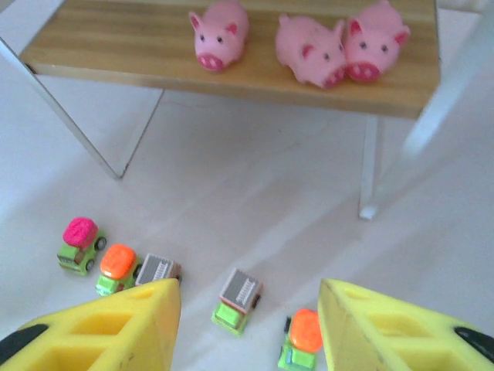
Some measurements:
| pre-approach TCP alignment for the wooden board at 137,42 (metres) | 0.082 left; 0.067 up |
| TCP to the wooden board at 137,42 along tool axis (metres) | 0.174 |
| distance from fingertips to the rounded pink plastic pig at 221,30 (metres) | 0.155 |
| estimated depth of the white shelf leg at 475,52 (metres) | 0.133 |
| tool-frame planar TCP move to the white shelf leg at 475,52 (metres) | 0.100 right; 0.065 up |
